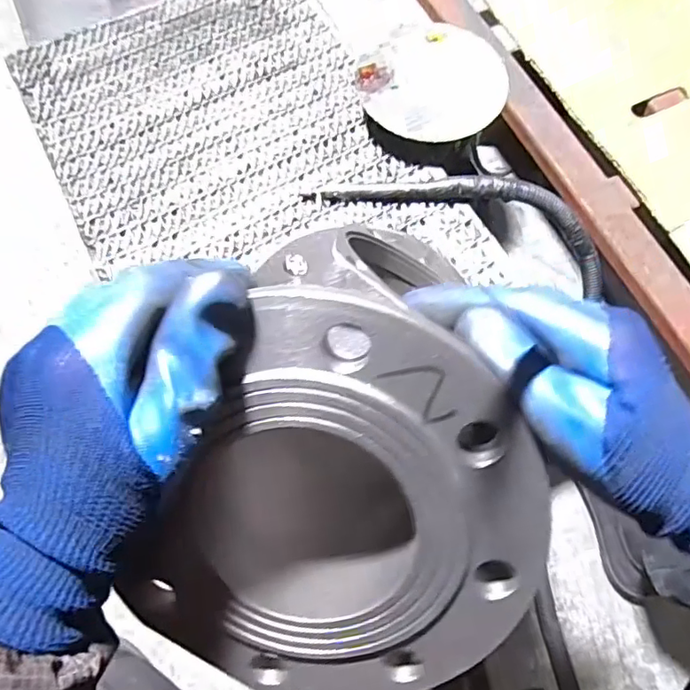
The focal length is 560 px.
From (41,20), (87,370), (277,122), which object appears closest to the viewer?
(87,370)

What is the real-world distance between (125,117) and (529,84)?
51.7 centimetres

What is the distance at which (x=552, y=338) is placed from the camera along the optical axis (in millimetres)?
230

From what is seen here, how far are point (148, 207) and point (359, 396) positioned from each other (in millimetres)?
485

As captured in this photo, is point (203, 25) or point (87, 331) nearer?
point (87, 331)

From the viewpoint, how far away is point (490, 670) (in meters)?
0.629

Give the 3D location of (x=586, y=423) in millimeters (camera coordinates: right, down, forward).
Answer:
(92, 30, 213)

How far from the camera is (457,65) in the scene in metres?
0.631

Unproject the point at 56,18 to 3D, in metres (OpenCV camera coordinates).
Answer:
(-0.502, -0.568, 0.973)

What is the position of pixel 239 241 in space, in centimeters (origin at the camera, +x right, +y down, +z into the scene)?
(-11.5, -11.3, 61.0)

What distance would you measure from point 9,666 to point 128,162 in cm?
57.6

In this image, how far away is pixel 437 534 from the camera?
245 millimetres

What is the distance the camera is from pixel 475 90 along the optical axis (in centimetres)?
61.9

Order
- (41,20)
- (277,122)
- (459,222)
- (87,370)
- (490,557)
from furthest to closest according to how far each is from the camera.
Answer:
(41,20), (277,122), (459,222), (490,557), (87,370)

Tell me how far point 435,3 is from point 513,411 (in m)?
0.769

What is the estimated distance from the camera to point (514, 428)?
0.749 feet

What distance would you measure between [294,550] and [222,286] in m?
0.189

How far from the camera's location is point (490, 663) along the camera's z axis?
0.632 metres

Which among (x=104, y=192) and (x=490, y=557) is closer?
(x=490, y=557)

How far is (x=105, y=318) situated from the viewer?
0.697 feet

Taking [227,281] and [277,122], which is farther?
[277,122]

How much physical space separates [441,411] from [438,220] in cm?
41.3

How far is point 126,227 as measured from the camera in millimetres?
612
